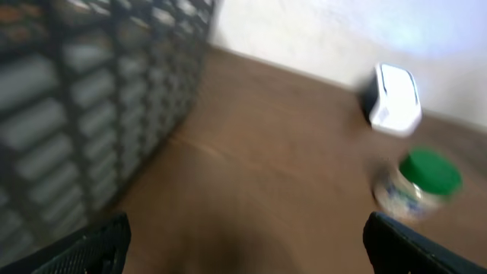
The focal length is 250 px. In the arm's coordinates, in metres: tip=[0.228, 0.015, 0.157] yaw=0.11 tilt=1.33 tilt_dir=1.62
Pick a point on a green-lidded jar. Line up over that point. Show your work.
Green-lidded jar: pixel (420, 185)
Spot straight below the gripper: below the image
Error right in the image ≈ 0.237 m
Error up in the image ≈ 0.135 m
Image right, in the arm's axes = (cos(yaw), sin(yaw)) = (cos(0.11), sin(0.11)) = (0.994, 0.110)
Image up, in the arm's axes = (-sin(yaw), cos(yaw)) = (-0.110, 0.994)
Move = error right × image right + error up × image up = 0.237 × (0.994, 0.110) + 0.135 × (-0.110, 0.994) = (0.221, 0.160) m
Goal = tip + move = (0.228, 0.015) + (0.221, 0.160) = (0.449, 0.175) m
Distance to move = √(0.221² + 0.160²) = 0.273 m
Lined up before the move (within 0.02 m)? 0.273 ≥ 0.02, so no
